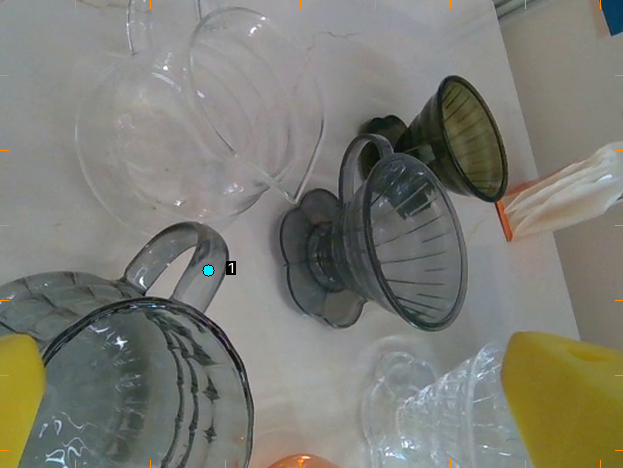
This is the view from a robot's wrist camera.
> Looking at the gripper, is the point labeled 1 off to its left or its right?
Confirmed: left.
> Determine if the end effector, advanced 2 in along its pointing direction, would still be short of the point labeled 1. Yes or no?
Yes.
